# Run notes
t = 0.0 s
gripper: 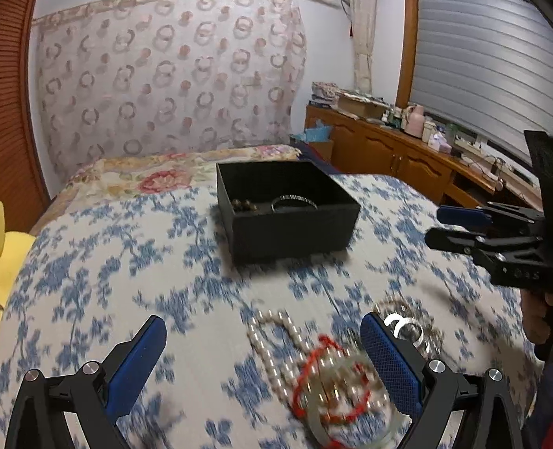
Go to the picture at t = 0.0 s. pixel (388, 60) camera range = 161 cm
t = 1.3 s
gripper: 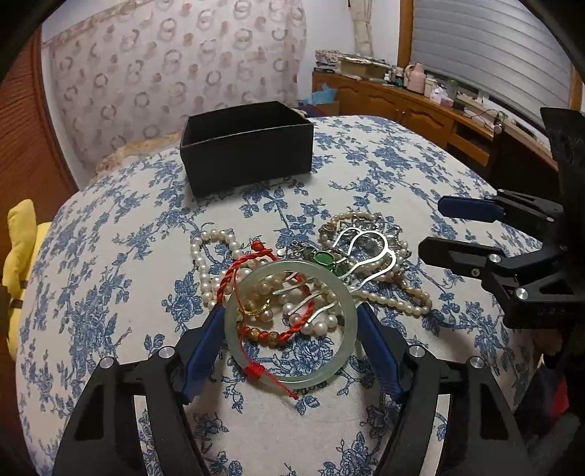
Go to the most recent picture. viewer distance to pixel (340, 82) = 151 cm
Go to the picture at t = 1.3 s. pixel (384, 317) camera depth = 13 cm
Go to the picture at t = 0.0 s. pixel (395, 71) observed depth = 159 cm
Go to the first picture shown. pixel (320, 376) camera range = 13 cm
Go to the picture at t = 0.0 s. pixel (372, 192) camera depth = 41 cm
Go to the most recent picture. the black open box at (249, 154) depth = 20 cm
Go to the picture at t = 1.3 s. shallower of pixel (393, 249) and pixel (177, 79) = pixel (393, 249)
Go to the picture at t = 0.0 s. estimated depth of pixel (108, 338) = 14 cm
